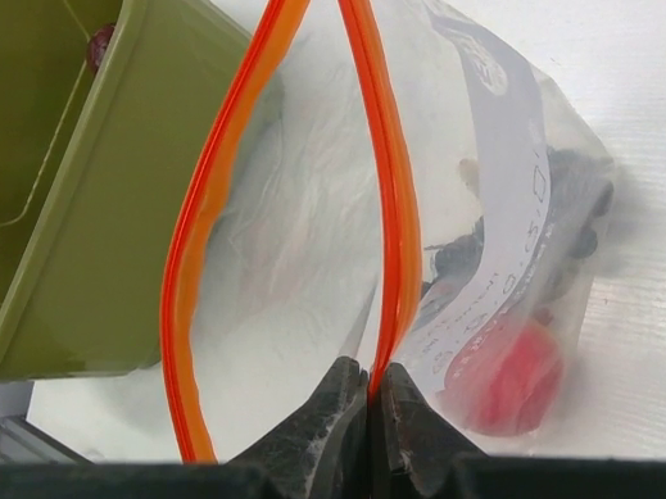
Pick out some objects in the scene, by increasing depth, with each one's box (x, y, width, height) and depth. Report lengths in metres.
1. red round object: [440, 321, 126, 115]; 0.316 m
2. dark red object: [86, 23, 29, 50]; 0.545 m

